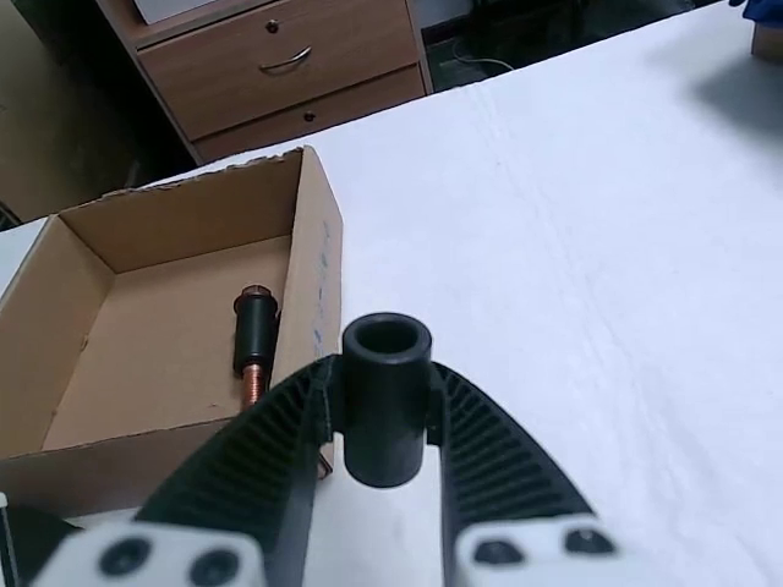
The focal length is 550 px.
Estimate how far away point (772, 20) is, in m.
0.246
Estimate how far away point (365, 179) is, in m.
0.315
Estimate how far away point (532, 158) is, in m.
0.288
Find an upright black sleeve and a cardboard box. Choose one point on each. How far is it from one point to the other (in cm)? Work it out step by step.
Upright black sleeve: at (388, 405), depth ≈ 12.0 cm
Cardboard box: at (312, 257), depth ≈ 23.1 cm
Difference in the image plane ≈ 4.9 cm
Depth difference = 23.1 - 12.0 = 11.1 cm
Total distance = sqrt(difference in the image plane^2 + depth difference^2) = sqrt(4.9^2 + 11.1^2) = 12.1 cm
